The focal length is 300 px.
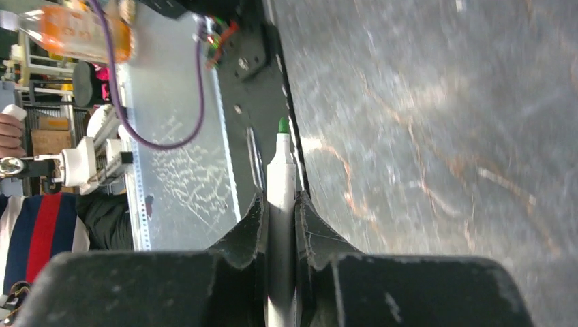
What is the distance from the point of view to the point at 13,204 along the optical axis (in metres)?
0.841

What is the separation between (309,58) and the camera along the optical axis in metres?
0.285

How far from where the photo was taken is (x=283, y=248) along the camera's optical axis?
91 millimetres

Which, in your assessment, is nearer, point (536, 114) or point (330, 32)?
point (536, 114)

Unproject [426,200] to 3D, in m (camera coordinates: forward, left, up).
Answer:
(0.213, -0.101, -0.026)

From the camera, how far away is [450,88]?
7.77 inches

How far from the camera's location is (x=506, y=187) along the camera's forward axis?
0.583ft

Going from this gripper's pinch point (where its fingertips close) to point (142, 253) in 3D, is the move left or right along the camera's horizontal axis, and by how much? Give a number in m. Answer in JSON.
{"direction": "left", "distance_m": 0.016}

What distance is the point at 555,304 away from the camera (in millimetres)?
165

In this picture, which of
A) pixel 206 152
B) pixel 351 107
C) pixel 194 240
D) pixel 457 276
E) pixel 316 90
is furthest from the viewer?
pixel 194 240

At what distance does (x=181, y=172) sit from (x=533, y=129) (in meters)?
0.453

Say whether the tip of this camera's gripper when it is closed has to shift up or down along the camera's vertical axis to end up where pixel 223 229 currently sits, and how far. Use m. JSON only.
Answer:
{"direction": "down", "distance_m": 0.074}

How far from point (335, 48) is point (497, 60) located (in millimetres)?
126

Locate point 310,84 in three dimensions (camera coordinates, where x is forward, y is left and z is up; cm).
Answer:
(28.5, -2.2, 7.8)

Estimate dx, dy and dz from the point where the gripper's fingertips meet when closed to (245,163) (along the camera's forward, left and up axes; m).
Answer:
(0.211, 0.049, 0.018)

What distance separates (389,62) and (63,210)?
3.320 ft

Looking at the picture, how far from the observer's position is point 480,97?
18.5 centimetres

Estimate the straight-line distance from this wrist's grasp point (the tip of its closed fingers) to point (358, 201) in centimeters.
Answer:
12.2

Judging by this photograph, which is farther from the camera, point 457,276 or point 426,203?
point 426,203

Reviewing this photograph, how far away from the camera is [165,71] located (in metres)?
0.520

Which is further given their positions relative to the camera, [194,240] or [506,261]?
[194,240]

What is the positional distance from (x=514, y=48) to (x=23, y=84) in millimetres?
4112

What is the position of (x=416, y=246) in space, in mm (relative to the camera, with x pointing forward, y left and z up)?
(220, -96, -61)

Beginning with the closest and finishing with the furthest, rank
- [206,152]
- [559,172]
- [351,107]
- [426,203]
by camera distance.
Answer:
1. [559,172]
2. [426,203]
3. [351,107]
4. [206,152]

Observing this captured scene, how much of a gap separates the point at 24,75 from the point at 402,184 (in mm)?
4156

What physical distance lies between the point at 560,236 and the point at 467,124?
0.080m

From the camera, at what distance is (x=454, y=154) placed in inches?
7.80
